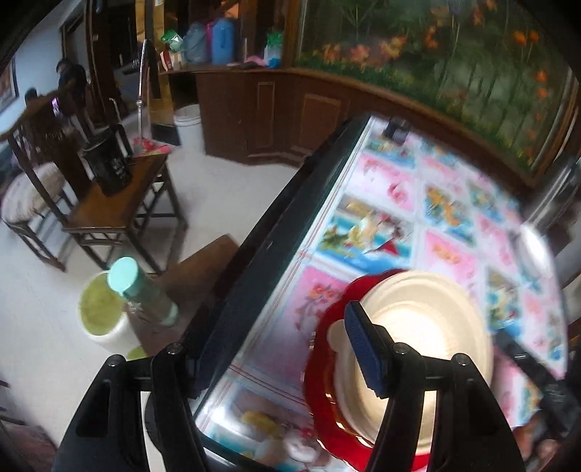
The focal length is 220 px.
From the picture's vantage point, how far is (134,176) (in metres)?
0.726

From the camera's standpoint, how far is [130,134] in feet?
6.077

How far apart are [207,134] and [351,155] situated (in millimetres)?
1423

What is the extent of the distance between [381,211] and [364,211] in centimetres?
3.0

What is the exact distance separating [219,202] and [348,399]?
1338 millimetres

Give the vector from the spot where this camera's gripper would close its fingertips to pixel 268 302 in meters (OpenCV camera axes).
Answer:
(-0.019, 0.024, 0.096)

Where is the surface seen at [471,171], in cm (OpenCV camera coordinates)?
(55.5, -22.4, 47.9)

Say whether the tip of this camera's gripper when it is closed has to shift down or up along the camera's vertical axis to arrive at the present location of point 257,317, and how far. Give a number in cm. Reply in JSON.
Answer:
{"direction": "down", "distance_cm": 3.7}

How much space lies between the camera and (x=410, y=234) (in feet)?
0.985

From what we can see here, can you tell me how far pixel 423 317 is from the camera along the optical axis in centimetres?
16.2

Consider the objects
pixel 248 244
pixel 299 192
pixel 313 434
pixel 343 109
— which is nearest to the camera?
pixel 313 434

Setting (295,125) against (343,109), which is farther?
(295,125)

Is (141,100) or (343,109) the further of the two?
(141,100)

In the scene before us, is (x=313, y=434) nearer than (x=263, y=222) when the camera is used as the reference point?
Yes

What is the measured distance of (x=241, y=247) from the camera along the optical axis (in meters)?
0.274

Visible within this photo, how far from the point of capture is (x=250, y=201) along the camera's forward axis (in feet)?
4.404

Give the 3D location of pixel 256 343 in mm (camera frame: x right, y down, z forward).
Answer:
(-30, 93, 200)

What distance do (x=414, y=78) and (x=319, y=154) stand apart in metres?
1.086

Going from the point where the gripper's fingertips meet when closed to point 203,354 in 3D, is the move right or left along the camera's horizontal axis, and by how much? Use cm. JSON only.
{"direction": "left", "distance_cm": 3.2}

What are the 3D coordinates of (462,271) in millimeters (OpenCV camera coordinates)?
(272, 39, 269)

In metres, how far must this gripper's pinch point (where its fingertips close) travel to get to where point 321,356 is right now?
0.058

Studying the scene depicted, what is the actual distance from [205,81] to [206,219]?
3.064 ft

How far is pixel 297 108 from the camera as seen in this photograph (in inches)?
47.84

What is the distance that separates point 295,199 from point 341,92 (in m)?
1.123

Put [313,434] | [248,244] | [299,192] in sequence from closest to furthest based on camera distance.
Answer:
[313,434]
[248,244]
[299,192]

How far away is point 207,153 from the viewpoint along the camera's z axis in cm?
159.0

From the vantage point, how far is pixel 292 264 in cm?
25.6
